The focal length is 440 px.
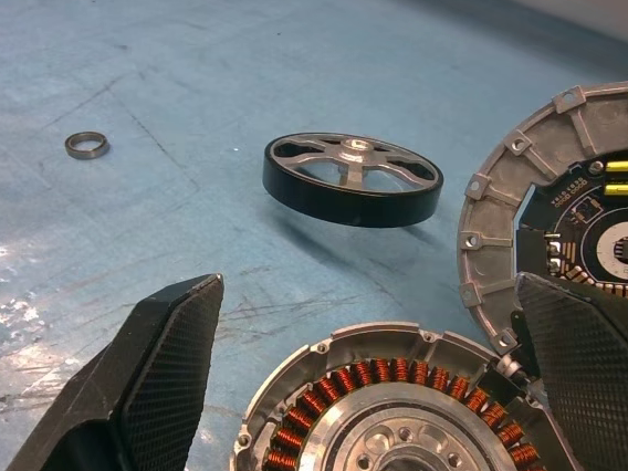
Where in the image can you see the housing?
(393,439)

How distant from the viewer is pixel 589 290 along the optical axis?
81 mm

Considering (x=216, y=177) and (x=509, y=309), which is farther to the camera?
(x=216, y=177)

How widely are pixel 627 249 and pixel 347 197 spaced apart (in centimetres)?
9.5

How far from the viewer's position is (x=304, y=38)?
1.192ft

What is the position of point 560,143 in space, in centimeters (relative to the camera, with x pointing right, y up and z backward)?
(7.3, 2.7, -12.7)

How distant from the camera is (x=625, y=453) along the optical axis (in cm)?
6.6

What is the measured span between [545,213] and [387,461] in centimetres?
8.5

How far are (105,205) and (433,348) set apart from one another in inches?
6.23

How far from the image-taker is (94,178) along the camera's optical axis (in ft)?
0.703

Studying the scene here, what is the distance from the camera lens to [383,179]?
0.746ft

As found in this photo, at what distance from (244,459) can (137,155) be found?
0.564ft

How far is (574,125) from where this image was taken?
124mm

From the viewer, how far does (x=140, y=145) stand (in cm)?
23.6

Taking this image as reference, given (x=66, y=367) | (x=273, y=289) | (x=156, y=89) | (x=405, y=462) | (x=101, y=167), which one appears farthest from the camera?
(x=156, y=89)

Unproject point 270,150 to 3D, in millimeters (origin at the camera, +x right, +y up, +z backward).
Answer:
(-20, 38, -198)

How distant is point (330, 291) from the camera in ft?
0.596

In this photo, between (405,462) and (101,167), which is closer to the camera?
(405,462)
